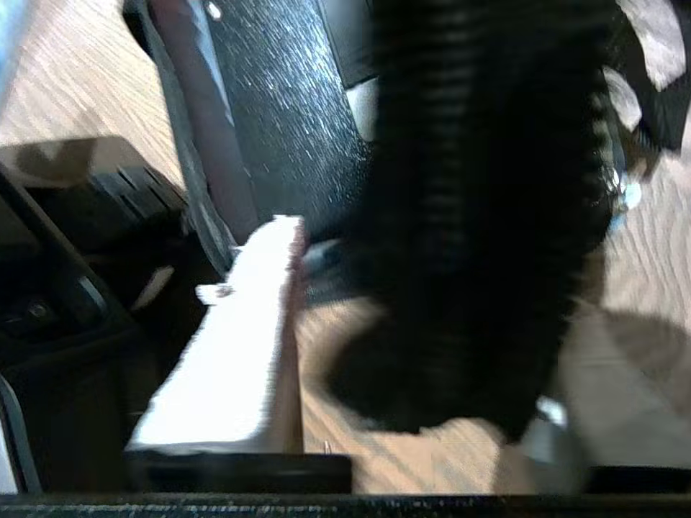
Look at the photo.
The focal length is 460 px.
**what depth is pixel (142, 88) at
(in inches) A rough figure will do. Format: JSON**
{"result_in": 18}

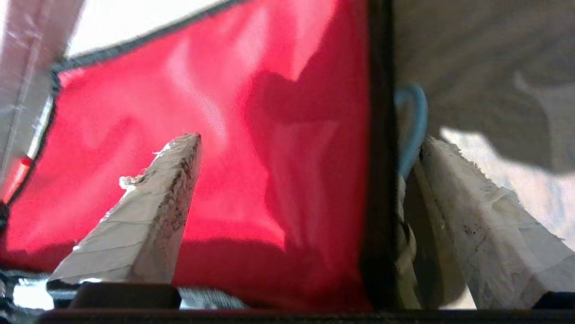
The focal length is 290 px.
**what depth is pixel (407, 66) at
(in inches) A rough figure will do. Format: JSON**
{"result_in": 7}

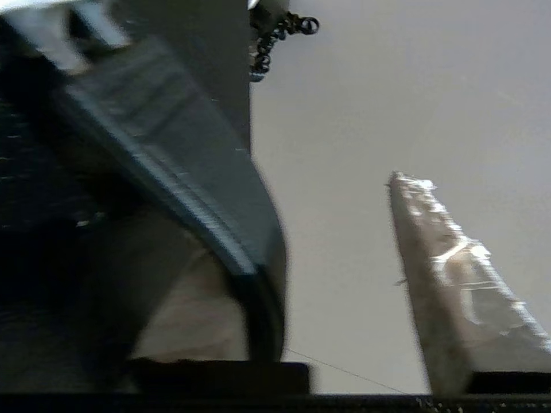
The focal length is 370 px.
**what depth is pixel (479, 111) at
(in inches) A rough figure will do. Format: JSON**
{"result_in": 13}

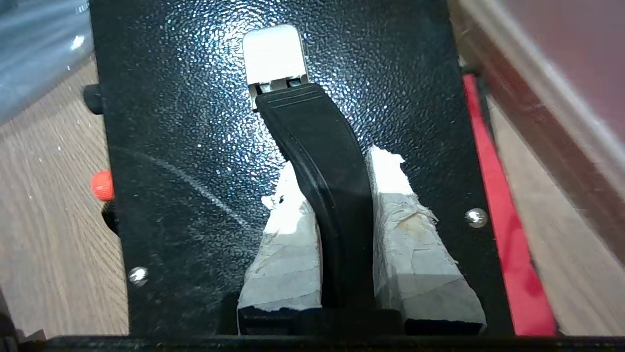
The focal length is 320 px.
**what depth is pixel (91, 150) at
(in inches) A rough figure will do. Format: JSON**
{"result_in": 16}

